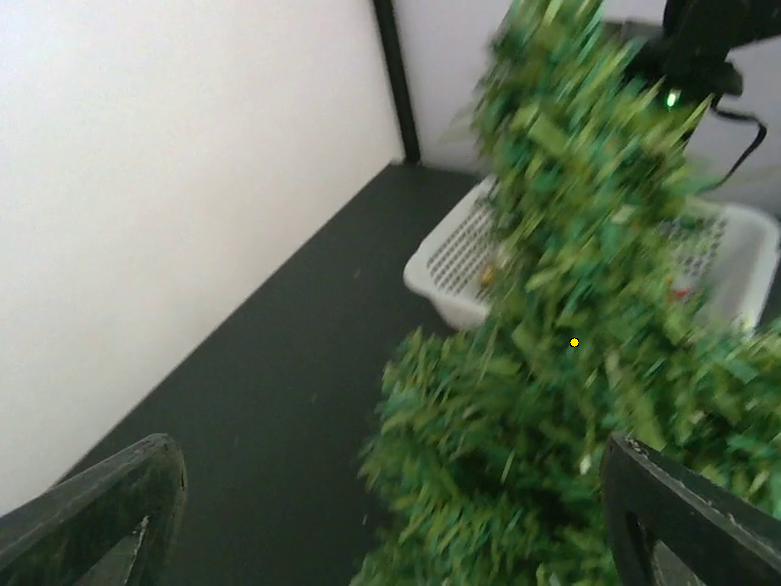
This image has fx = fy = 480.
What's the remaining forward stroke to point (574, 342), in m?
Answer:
0.037 m
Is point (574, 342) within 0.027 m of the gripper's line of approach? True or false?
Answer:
false
